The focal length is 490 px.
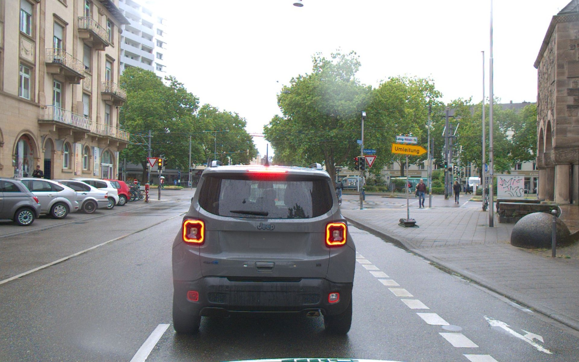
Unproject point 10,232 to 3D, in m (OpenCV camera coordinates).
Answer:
(-8.60, 1.56, 14.77)

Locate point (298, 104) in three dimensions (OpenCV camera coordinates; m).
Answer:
(0.70, -10.39, 72.15)

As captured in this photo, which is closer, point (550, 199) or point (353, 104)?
point (550, 199)

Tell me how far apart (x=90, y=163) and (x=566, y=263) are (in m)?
36.3

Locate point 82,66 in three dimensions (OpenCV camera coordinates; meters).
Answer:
(-15.94, -7.98, 36.65)

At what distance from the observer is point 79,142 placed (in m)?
35.2

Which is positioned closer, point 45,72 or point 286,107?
point 45,72

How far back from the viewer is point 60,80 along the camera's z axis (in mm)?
32904

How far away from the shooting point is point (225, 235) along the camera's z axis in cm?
439

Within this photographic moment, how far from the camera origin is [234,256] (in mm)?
4334

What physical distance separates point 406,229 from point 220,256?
11949 millimetres

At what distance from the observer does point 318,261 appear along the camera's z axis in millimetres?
4351

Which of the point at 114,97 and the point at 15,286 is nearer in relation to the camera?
the point at 15,286

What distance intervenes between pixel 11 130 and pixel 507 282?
27.0 m

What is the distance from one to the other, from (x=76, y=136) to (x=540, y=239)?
106 feet

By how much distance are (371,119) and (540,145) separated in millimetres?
48643

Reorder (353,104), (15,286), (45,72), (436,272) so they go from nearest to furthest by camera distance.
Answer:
(15,286) < (436,272) < (45,72) < (353,104)

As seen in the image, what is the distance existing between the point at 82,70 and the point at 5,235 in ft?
76.5

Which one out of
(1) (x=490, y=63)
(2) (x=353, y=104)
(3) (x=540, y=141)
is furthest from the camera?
(2) (x=353, y=104)

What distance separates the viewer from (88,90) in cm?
3796

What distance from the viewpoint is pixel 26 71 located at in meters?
29.2

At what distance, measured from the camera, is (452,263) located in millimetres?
9654

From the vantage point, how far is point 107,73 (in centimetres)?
4293
